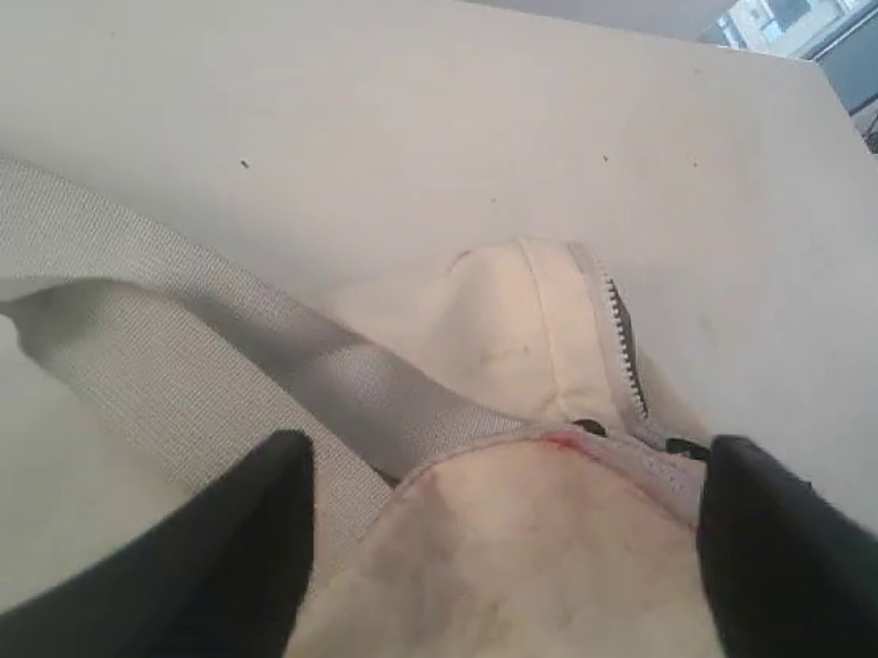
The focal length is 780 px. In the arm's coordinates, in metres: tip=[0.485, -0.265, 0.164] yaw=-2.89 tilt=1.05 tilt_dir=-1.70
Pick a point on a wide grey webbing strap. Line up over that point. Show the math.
Wide grey webbing strap: pixel (192, 355)
Where the gripper would land: (221, 628)
Error right in the picture ≈ -0.026 m
Error up in the picture ≈ 0.081 m
Picture right, in the arm's axes = (cos(yaw), sin(yaw)) = (cos(-2.89), sin(-2.89)) = (-0.969, -0.249)
Picture up, in the arm's axes = (-sin(yaw), cos(yaw)) = (0.249, -0.969)
Move = error right × picture right + error up × picture up = -0.026 × (-0.969, -0.249) + 0.081 × (0.249, -0.969) = (0.045, -0.072) m
New position = tip + move = (0.485, -0.265) + (0.045, -0.072) = (0.530, -0.337) m
Distance to move = √(0.045² + (-0.072)²) = 0.085 m
Lined up before the move (within 0.02 m)? 0.085 ≥ 0.02, so no
